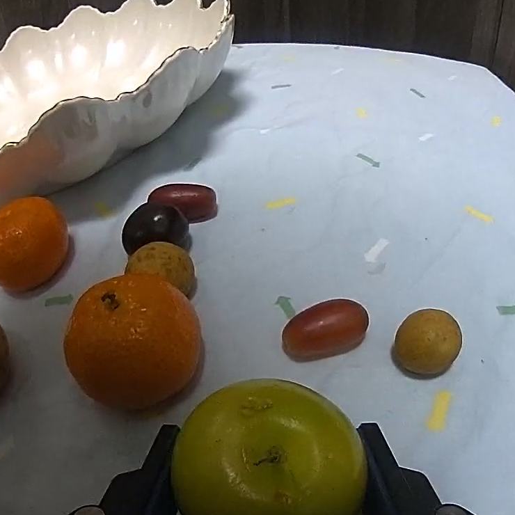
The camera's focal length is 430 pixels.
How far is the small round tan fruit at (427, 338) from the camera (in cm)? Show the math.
Actual size ≈ 2.2 cm
Opposite edges: (427, 308), (427, 375)
Size in pixels = 375 - 308 = 67 px
Depth = focal length * actual size / size in pixels = 430 * 2.2 / 67 = 14.1 cm
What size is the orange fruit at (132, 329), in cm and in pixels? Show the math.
Actual size ≈ 4.3 cm
Opposite edges: (132, 274), (132, 409)
Size in pixels = 409 - 274 = 135 px
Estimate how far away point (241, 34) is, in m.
0.561
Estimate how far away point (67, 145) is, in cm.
16.9
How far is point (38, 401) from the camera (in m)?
0.144
